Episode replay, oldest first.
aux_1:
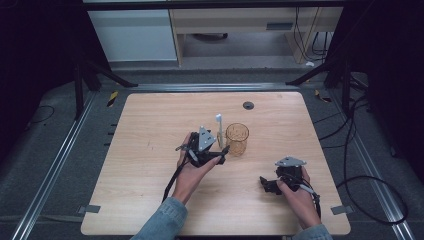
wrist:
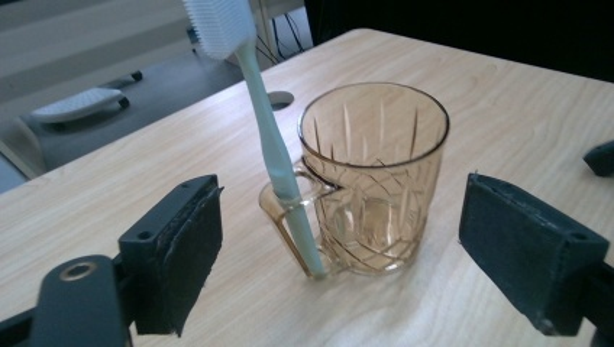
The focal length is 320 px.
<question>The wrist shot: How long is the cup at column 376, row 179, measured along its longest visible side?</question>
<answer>close to 11.9 cm</answer>
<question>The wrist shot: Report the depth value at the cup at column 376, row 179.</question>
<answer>I'd estimate 14.2 cm.</answer>
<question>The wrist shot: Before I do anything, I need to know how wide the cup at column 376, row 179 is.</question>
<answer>6.6 cm or so.</answer>
